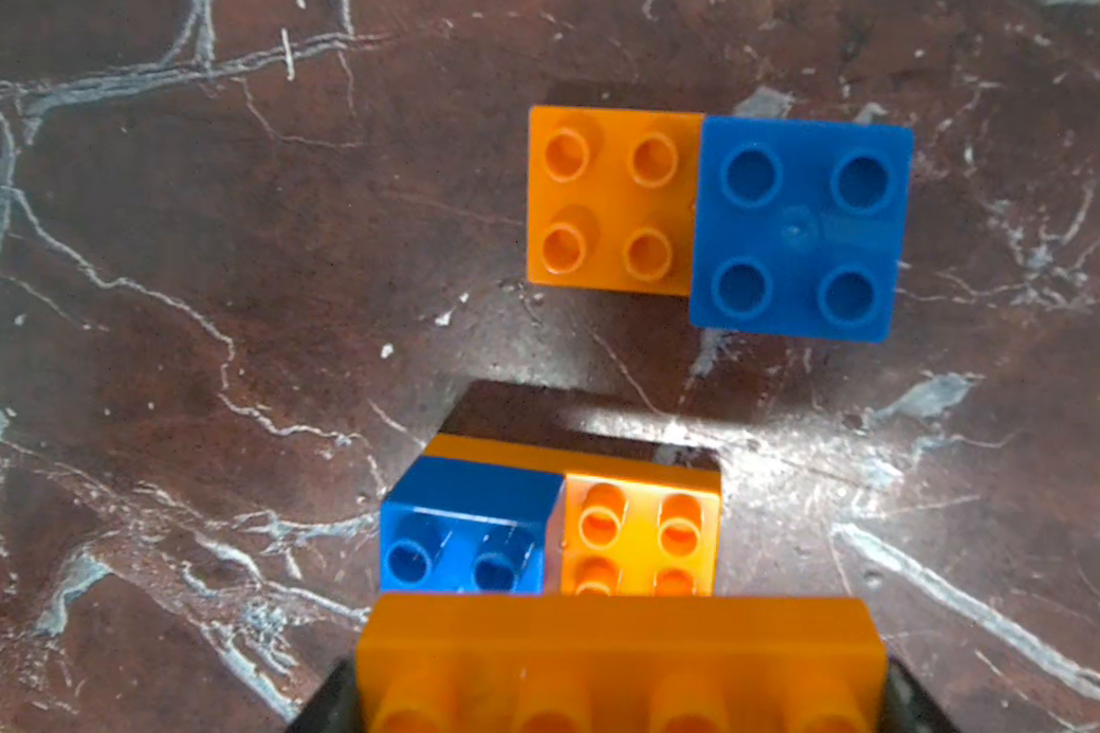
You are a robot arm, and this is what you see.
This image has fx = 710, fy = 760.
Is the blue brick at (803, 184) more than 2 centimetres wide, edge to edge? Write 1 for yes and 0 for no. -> 1
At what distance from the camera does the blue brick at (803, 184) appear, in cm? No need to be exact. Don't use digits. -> Eleven centimetres.
